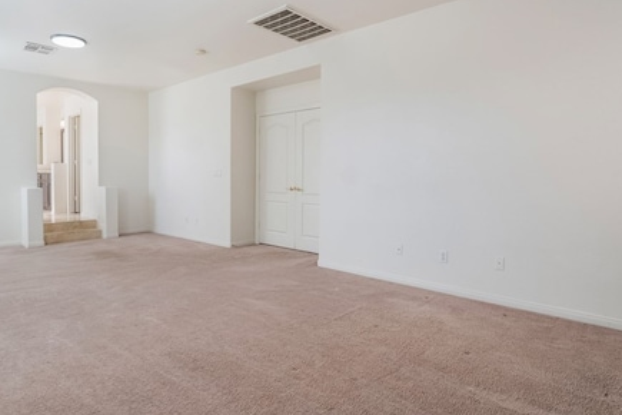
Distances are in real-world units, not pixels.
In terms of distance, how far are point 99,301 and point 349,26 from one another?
3.83m

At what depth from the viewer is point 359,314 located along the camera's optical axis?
10.9 ft

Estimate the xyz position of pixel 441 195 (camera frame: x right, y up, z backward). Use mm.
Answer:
(1268, 133, -3905)

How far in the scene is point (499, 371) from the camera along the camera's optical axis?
2.43m

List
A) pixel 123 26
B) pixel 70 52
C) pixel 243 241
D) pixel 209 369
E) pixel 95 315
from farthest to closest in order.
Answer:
1. pixel 243 241
2. pixel 70 52
3. pixel 123 26
4. pixel 95 315
5. pixel 209 369

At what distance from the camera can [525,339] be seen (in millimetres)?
2896

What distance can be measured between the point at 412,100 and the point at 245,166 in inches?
124

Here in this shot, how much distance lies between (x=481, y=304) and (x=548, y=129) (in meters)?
1.61

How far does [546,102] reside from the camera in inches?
130

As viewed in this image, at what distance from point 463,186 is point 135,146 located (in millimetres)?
6286

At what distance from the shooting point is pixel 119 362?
2.35m

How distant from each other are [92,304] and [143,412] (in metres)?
1.89

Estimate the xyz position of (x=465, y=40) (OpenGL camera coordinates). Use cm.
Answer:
(145, 158, -366)

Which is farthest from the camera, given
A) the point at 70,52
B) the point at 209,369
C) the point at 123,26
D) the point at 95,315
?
the point at 70,52

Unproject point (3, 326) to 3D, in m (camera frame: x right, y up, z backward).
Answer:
(-2.33, -0.90, -2.82)

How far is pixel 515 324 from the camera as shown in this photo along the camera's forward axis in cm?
318

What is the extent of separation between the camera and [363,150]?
4440 mm

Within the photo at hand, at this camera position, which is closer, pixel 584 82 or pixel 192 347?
pixel 192 347

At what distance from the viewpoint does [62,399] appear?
1.95 m

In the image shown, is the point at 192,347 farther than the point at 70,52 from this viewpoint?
No

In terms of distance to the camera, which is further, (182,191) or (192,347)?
(182,191)

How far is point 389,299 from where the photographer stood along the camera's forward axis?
3708 millimetres

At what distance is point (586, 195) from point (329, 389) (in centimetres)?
254
